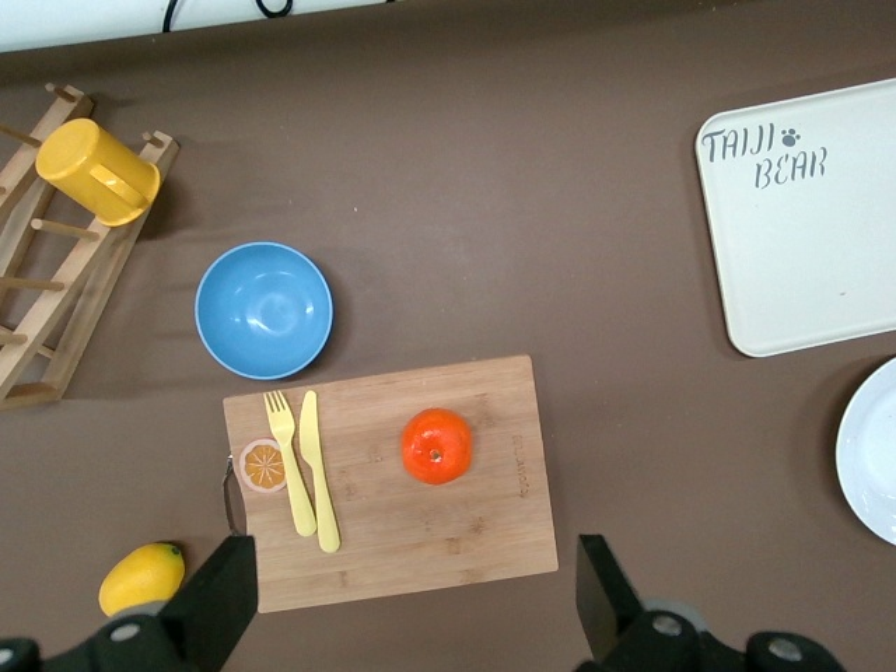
### I'm about to grab the orange seen at (262, 472). How wide is it in centimeters?
4.9

### What's the range from the camera to the orange seen at (262, 472) in centimeters?
57.4

